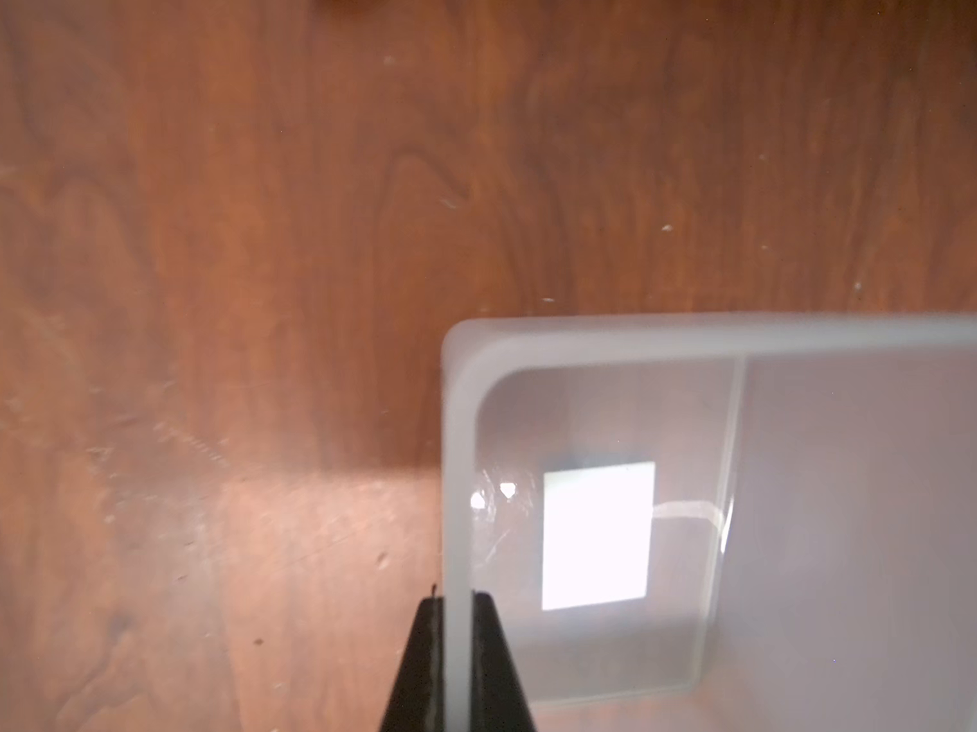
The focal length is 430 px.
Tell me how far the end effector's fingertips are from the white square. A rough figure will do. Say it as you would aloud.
Seven centimetres
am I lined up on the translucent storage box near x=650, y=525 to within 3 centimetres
No
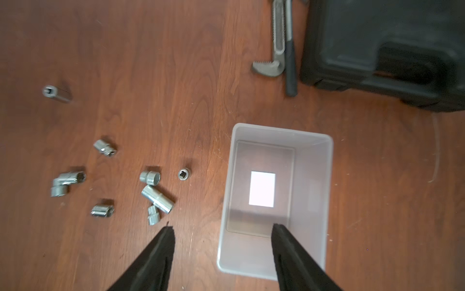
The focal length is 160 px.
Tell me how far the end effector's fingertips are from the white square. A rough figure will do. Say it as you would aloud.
Sixteen centimetres
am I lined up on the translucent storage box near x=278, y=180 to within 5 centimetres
No
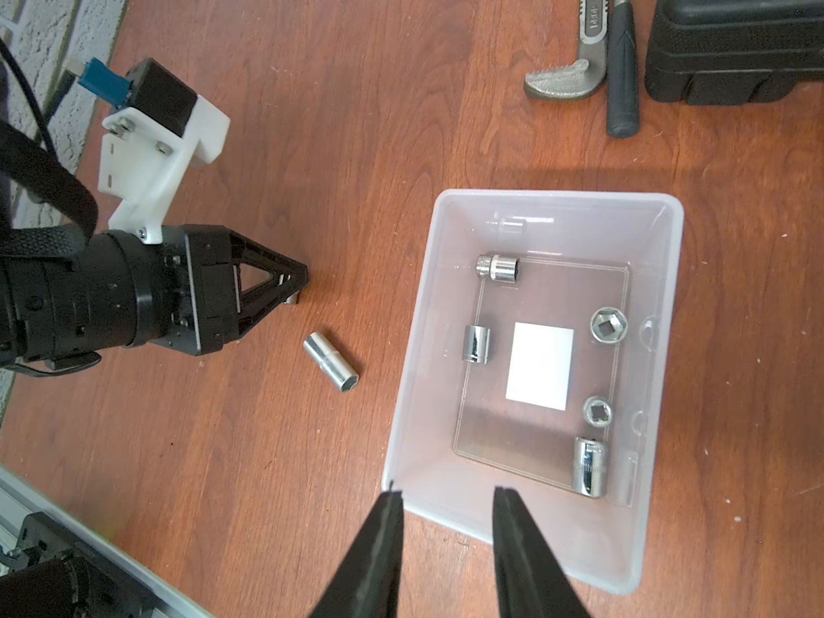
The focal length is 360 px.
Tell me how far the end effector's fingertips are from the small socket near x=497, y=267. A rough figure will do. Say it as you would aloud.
Fifteen centimetres
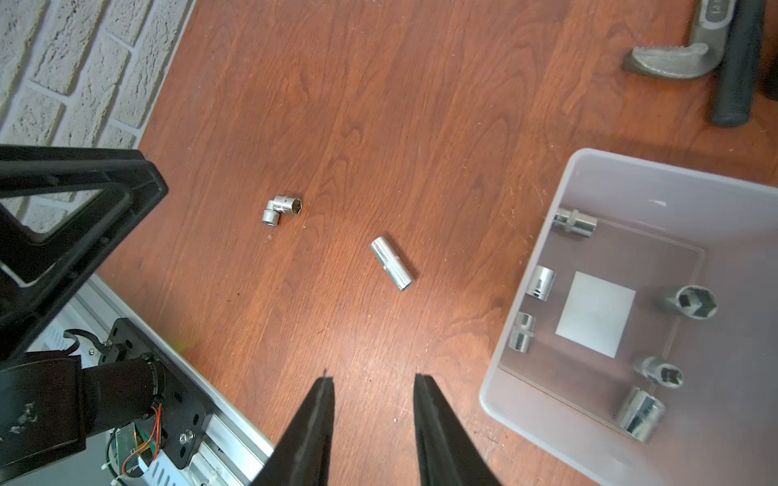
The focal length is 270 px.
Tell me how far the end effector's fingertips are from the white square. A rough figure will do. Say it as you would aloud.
Eighteen centimetres
